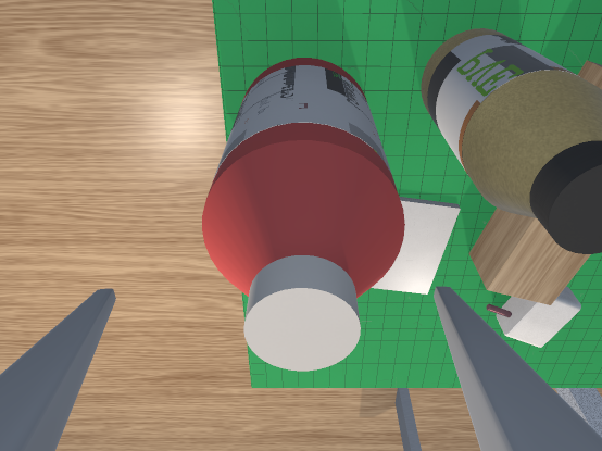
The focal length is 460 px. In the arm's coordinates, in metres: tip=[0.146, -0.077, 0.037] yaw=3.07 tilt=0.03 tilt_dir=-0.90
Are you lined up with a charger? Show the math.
Charger: at (536, 317)
Going straight down, the gripper lands at: (280, 235)
Offset right in the picture: about 0.153 m
Offset up in the picture: about -0.107 m
Picture right, in the arm's axes = (cos(yaw), sin(yaw)) = (cos(3.07), sin(3.07)) = (-0.997, 0.072)
Picture up, in the arm's axes = (-sin(yaw), cos(yaw)) = (-0.072, -0.997)
Move = offset right * picture right + offset up * picture up = 0.153 * (-0.997, 0.072) + (-0.107) * (-0.072, -0.997) = (-0.145, 0.118) m
New position = tip + move = (0.146, -0.077) + (-0.145, 0.118) = (0.001, 0.041) m
Length of the move = sqrt((-0.145)^2 + 0.118^2) = 0.187 m
Lined up (within 0.02 m)? 0.187 >= 0.02, so no
